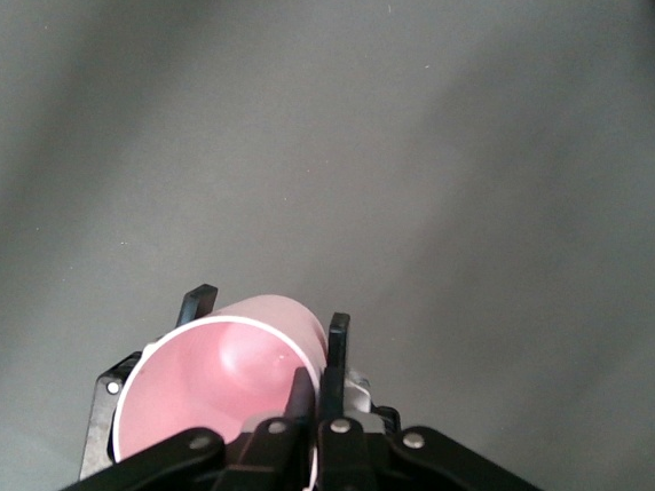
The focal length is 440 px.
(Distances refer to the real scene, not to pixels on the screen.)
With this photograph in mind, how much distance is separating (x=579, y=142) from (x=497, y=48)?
13.4 cm

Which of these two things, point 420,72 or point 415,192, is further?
point 415,192

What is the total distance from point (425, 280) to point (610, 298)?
225 mm

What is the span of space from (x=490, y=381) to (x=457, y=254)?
0.190m

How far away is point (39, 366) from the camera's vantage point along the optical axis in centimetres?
61.8

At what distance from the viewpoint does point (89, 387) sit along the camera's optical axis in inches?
24.56

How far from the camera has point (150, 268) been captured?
54.9 centimetres

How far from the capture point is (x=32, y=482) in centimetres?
70.5

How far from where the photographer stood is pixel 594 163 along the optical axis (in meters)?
0.464

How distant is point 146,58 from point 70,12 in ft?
0.273

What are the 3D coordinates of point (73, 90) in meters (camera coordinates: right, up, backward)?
(-0.271, 0.165, -0.477)

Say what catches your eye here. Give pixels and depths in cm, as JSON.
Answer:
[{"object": "cup", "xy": [216, 383], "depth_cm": 21.1}]

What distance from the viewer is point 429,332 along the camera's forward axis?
21.89 inches

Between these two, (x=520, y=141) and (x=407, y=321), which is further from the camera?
(x=407, y=321)

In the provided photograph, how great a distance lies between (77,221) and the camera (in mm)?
533

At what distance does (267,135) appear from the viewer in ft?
1.574

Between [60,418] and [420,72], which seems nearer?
[420,72]

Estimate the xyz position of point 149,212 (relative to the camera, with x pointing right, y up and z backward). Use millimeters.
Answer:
(-208, 39, -522)
